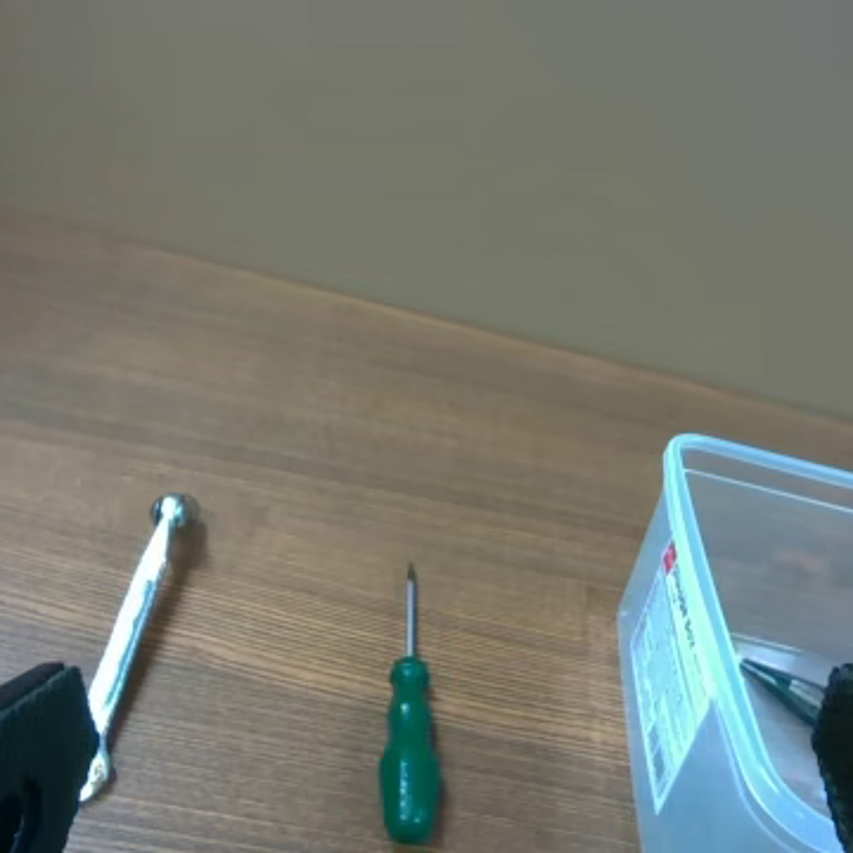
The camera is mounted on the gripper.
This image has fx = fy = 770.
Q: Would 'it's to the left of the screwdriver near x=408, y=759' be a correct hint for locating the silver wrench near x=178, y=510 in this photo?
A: yes
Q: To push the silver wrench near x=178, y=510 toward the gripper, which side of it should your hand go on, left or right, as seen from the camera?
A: left
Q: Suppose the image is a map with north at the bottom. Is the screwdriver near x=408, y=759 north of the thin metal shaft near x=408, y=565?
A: yes
